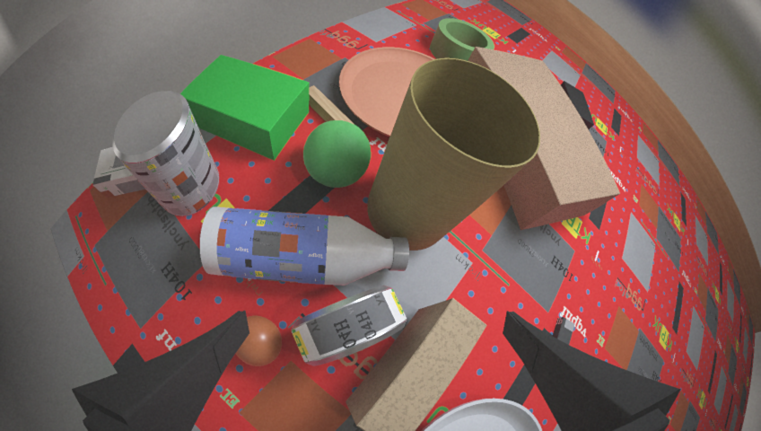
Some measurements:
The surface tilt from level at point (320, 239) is 1°.
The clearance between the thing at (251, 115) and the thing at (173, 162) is 3.1 centimeters.
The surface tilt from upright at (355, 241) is 64°.
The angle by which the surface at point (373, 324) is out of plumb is 75°.
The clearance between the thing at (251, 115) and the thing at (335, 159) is 3.2 centimeters.
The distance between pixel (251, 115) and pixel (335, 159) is 10.1 centimeters.
